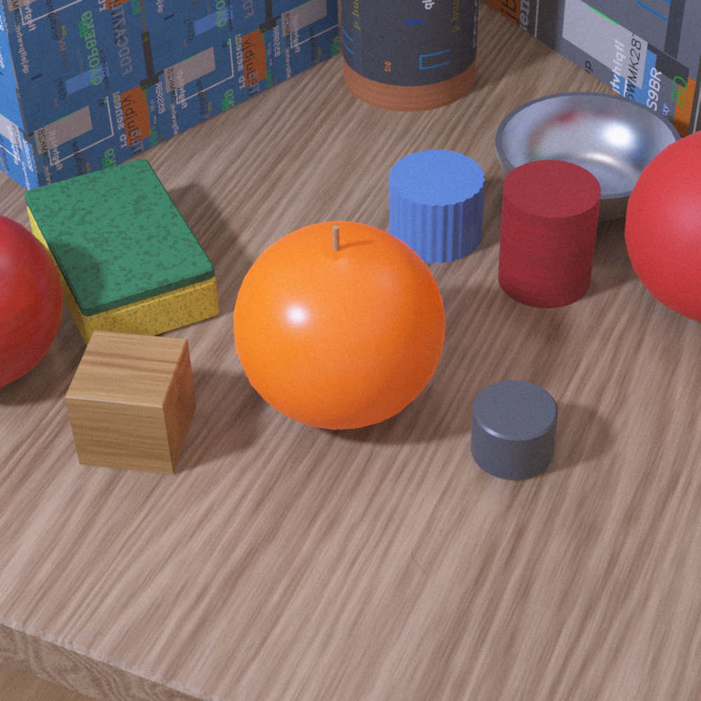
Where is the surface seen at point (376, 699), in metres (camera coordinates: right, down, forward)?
(0.009, 0.114, 0.475)

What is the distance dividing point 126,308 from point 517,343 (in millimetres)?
161

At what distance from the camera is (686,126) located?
69.9 cm

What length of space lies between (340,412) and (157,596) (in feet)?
0.305

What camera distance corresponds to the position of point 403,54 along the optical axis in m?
0.704

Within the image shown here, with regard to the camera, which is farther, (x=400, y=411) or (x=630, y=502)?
(x=400, y=411)

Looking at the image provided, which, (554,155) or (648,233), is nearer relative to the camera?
(648,233)

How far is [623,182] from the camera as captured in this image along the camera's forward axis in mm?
673

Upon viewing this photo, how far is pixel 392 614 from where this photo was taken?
1.642ft

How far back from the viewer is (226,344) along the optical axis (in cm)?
60.3

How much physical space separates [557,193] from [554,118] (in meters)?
0.104

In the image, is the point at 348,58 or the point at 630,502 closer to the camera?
the point at 630,502

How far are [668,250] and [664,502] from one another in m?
0.101

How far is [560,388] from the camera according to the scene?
580 millimetres

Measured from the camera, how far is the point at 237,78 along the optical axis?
0.725 m

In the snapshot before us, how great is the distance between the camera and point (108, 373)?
1.766ft

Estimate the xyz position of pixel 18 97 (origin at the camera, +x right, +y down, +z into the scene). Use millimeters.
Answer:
(-146, -112, 640)
